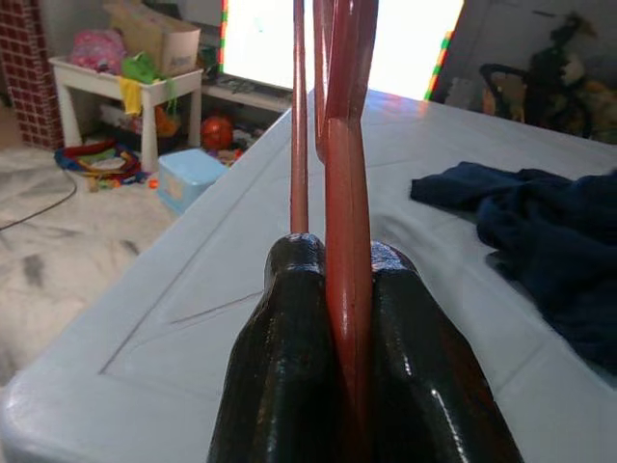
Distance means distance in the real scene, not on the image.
The estimated distance from the spot at (347,242) to the spot at (555,368) is 20.9 cm.
Comparing the spot at (52,318) with the spot at (555,368), the nearer to the camera is the spot at (555,368).
The camera sees the spot at (347,242) at a depth of 7.3 cm.
In this photo, of the spot at (127,414) and the spot at (537,419), the one closer to the camera is the spot at (127,414).
The spot at (329,213) lies at roughly 8.0 cm from the camera.
